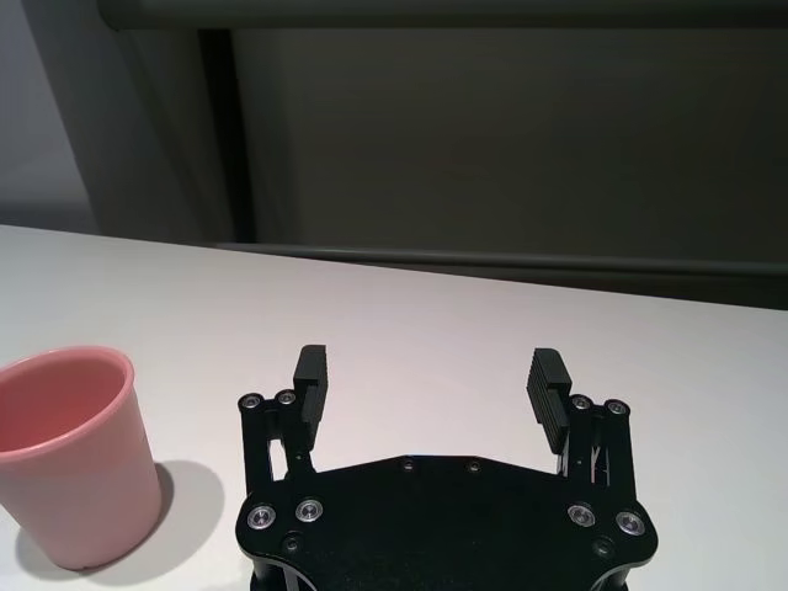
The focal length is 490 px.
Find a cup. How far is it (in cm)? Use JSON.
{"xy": [73, 456], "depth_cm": 18.6}
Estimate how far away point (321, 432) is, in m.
0.293
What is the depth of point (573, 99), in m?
0.794
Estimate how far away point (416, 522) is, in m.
0.103
